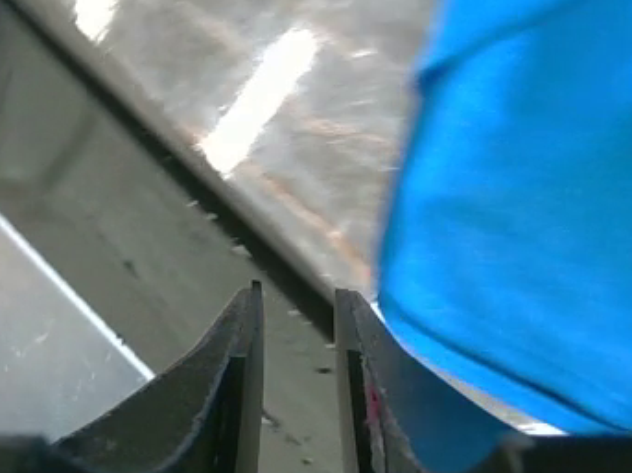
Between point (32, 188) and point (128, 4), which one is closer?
point (128, 4)

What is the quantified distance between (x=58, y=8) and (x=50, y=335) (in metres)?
0.21

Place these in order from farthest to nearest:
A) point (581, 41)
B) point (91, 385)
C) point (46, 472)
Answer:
point (91, 385) → point (581, 41) → point (46, 472)

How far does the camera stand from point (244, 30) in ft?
0.68

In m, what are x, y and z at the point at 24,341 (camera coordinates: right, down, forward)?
(-0.170, 0.061, 0.421)

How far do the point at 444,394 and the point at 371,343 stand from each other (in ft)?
0.08

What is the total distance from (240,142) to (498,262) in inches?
3.78

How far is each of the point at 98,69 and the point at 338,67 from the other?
10.3 centimetres

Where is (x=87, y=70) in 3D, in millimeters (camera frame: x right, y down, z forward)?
(-83, -61, 259)

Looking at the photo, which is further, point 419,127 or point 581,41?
point 419,127

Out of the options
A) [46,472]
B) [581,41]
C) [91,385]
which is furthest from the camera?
[91,385]

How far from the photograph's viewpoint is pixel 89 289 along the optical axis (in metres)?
0.34

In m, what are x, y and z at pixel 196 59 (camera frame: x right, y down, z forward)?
(-0.038, -0.056, 0.226)

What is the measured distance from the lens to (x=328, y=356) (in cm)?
27.4

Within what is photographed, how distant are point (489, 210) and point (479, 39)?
0.04 meters

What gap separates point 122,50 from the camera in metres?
0.24

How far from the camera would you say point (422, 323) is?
0.20 meters

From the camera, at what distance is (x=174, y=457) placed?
0.232 feet

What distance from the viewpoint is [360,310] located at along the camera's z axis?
13.1 centimetres

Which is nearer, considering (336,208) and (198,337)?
(336,208)

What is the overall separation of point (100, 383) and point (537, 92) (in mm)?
310

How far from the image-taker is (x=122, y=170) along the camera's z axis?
27.9 centimetres

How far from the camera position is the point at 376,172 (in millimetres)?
211
